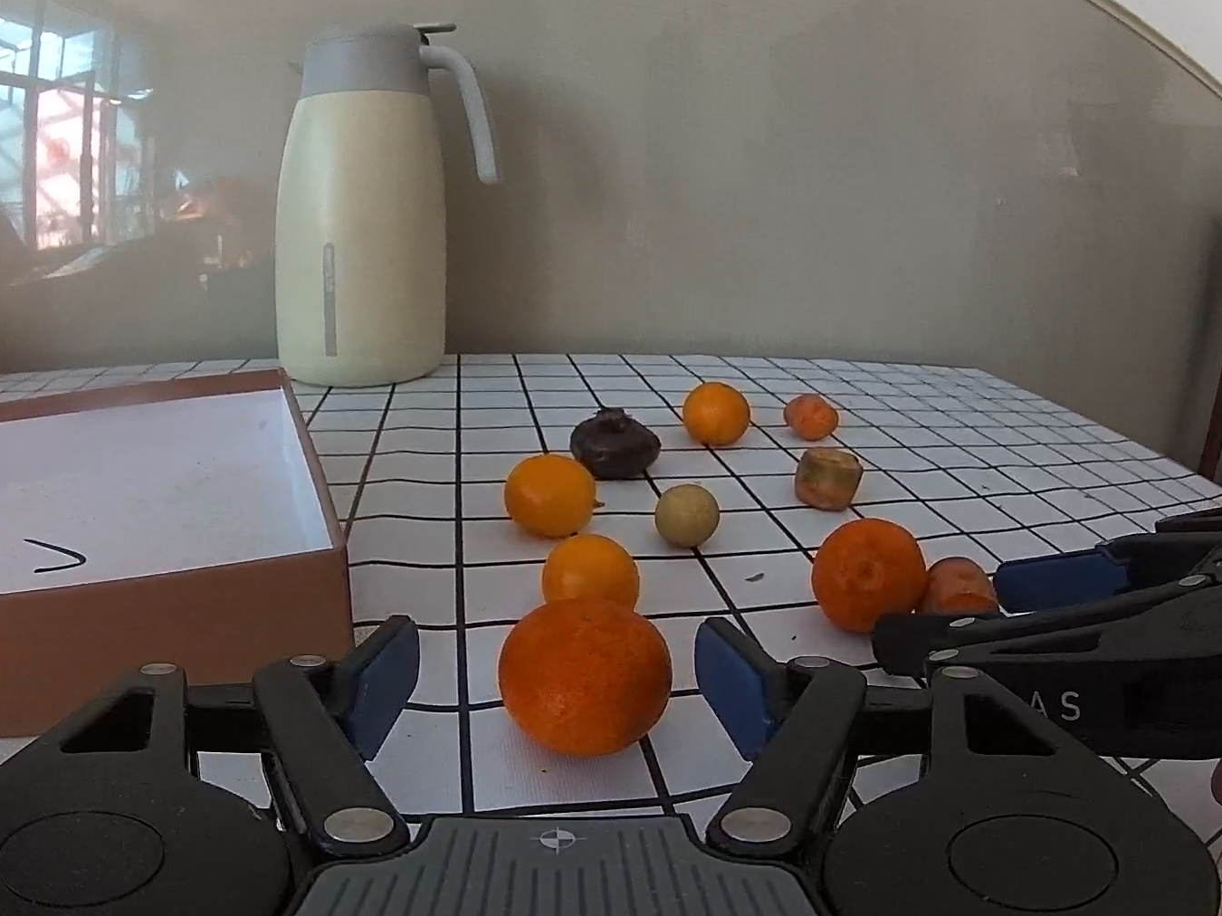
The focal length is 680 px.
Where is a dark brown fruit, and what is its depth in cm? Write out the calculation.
Pixel: (615, 443)
Opposite edges: (586, 419), (644, 474)
Apparent size = sqrt((644 - 586)^2 + (474 - 419)^2) = 80 px
Physical size ≈ 4.0 cm
Depth = focal length * physical size / apparent size = 680 * 4.0 / 80 = 34.0 cm
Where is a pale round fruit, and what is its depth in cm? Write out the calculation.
Pixel: (685, 514)
Opposite edges: (654, 516), (720, 516)
Apparent size = 720 - 654 = 66 px
Physical size ≈ 2.7 cm
Depth = focal length * physical size / apparent size = 680 * 2.7 / 66 = 27.8 cm
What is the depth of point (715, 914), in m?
0.05
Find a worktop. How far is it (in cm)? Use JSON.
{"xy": [965, 421], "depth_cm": 47.0}
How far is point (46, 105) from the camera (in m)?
0.46
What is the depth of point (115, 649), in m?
0.14
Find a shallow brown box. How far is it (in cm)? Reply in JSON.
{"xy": [105, 619], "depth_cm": 14.0}
